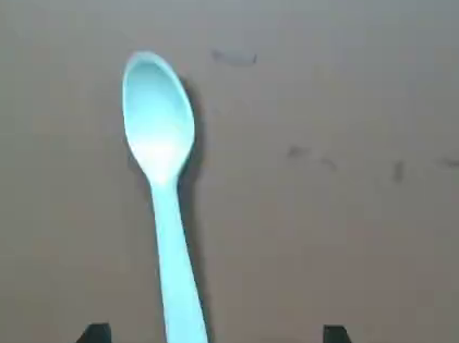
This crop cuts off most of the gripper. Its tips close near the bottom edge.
(1) Does the TCP fall short of the small spoon after 0.06m along its heading?
Solution: No.
(2) Is the gripper lined up with the small spoon to within 0.03m?
Solution: No.
